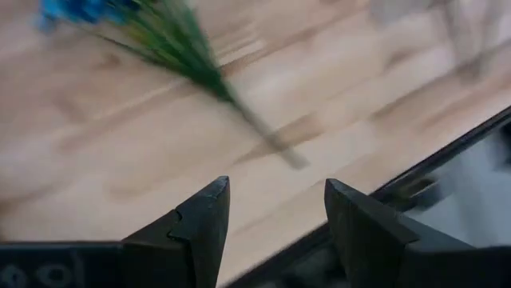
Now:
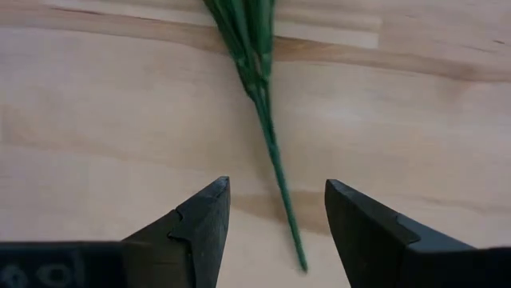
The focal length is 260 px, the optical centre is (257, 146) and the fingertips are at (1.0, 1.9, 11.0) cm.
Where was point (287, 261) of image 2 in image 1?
[290, 167]
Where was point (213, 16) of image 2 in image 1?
[186, 76]
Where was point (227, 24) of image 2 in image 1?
[193, 72]
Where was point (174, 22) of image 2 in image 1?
[168, 90]
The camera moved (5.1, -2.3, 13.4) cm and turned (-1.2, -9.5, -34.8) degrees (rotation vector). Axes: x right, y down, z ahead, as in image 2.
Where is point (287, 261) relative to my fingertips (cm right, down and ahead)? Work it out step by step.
Match in image 1: (290, 167)
Lens distortion: small
Corrected for the turn = (290, 167) rotated by (1.2, 9.5, 34.8) degrees = (315, 191)
Disparity in y = 191 - 261 = -70 px
Pixels from centre = 191 - 146 = 45 px
Depth = (focal length * move down - pixels from centre * move ahead) / disparity = (260 * (-2.3) - 45 * 13.4) / (-70) = (-598 - 603) / (-70) = -1201 / (-70) = 17.2 cm
Right of the camera = (x - centre x) * depth / focal length = (287 - 257) * 17.2 / 260 = 2.0 cm
Down from the camera = (y - centre y) * depth / focal length = (261 - 146) * 17.2 / 260 = 7.6 cm
Offset = (right, down, depth) - fingertips = (2.0, 7.6, 17.2) - (1.0, 1.9, 11.0) = (1.0, 5.7, 6.2) cm
Is that point where the fingertips would close? no
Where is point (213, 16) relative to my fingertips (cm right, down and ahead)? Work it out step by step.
Match in image 1: (186, 76)
Lens distortion: small
Corrected for the turn = (186, 76) rotated by (1.2, 9.5, 34.8) degrees = (281, 56)
Disparity in x = 281 - 213 = 68 px
Pixels from centre = 281 - 257 = 24 px
Depth = (focal length * move right - pixels from centre * move ahead) / disparity = (260 * 5.1 - 24 * 13.4) / 68 = (1326 - 321.6) / 68 = 1004.4 / 68 = 14.8 cm
Right of the camera = (x - centre x) * depth / focal length = (213 - 257) * 14.8 / 260 = -2.5 cm
Down from the camera = (y - centre y) * depth / focal length = (16 - 146) * 14.8 / 260 = -7.4 cm
Offset = (right, down, depth) - fingertips = (-2.5, -7.4, 14.8) - (1.0, 1.9, 11.0) = (-3.5, -9.3, 3.8) cm
Is that point where the fingertips would close? no
